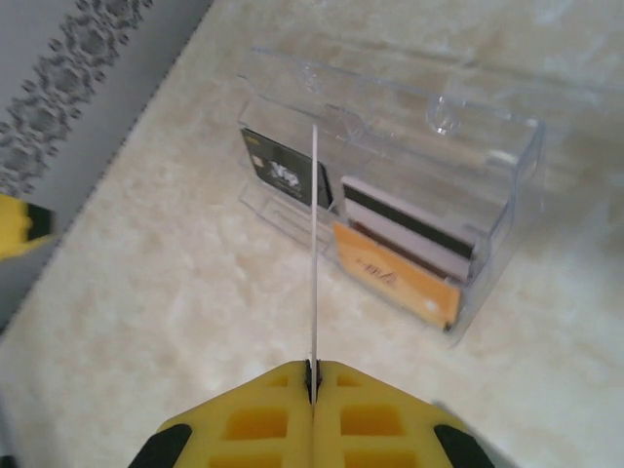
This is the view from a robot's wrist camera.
Tell me which of the tray near <468, 127> and the point at <155, 394> is more distant from the lens.
a) the tray near <468, 127> b) the point at <155, 394>
b
How far is the point at <214, 314> from me, looking through this camera?
a) 0.709 metres b) 0.336 metres c) 0.160 metres d) 0.076 metres
b
The point at <321, 278> or the point at <146, 117>, which one's closer?
a) the point at <321, 278> b) the point at <146, 117>
a
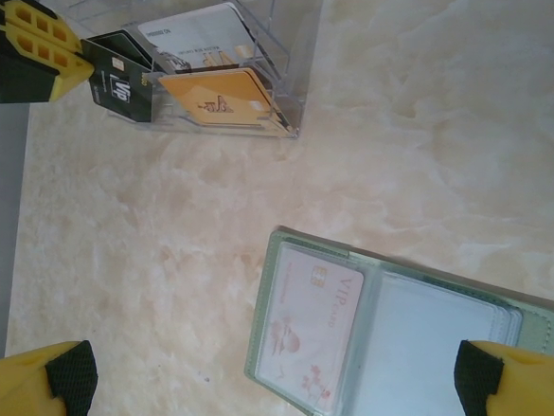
Tell me which of the point at <98, 156> and the pale card near <307, 329> is more distant from the lens.
a) the point at <98, 156> b) the pale card near <307, 329>
a
How far is the whitish card near <203, 30> from me, looking through this camera?
a) 0.215 metres b) 0.377 metres
a
The orange card near <219, 97> or the point at <93, 273>, which one's closer?
a) the orange card near <219, 97> b) the point at <93, 273>
a
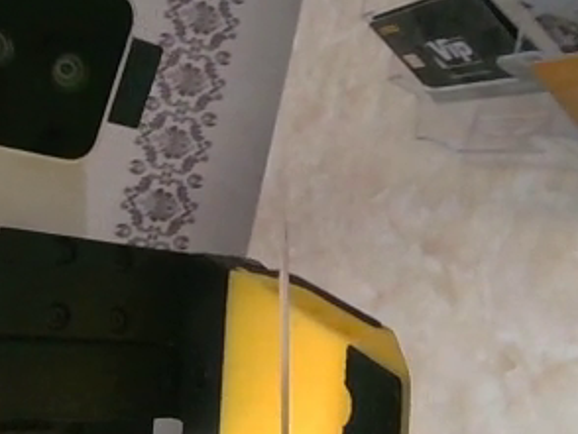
Tell me which of the point at <317, 152> and the point at <378, 240> is more distant from the lens.
a) the point at <317, 152> b) the point at <378, 240>
a
How far is the point at <382, 266> from me, looking through this camera?
a) 0.456 metres b) 0.695 metres
a
The point at <327, 230> or the point at <518, 250>, which one's closer?
a) the point at <327, 230> b) the point at <518, 250>
b
